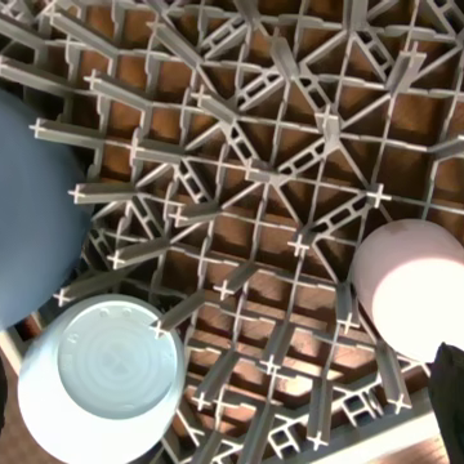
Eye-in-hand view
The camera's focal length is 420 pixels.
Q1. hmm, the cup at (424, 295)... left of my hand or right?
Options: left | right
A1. right

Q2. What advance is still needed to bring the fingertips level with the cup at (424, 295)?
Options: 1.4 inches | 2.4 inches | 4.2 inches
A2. 4.2 inches

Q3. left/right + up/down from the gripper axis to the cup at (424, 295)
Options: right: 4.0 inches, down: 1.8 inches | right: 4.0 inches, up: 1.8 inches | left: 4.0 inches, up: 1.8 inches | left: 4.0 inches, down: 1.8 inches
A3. right: 4.0 inches, down: 1.8 inches

